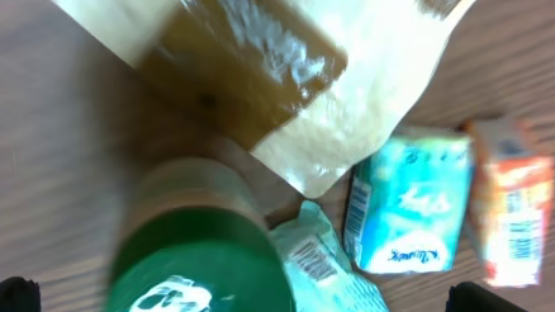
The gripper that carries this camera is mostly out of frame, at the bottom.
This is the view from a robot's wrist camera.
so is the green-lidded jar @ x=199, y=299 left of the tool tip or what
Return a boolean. true
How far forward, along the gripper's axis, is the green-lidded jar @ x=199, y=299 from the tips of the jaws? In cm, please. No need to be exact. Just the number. 3
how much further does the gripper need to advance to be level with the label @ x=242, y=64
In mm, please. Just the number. 102
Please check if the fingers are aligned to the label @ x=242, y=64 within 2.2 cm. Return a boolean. false
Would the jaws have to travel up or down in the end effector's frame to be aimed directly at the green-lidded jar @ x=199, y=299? down
